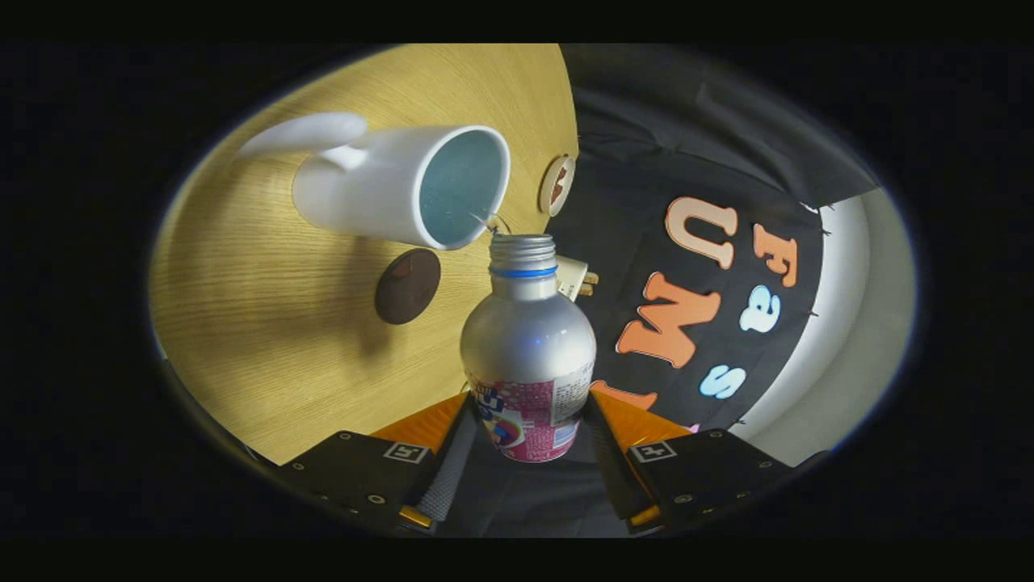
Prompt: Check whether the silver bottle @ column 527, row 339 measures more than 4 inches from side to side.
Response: no

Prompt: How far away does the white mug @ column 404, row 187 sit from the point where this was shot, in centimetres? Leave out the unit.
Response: 8.7

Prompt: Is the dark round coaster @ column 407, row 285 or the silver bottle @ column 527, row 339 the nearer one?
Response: silver bottle

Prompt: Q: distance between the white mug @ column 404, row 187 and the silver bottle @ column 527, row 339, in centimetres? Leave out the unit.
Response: 8.7

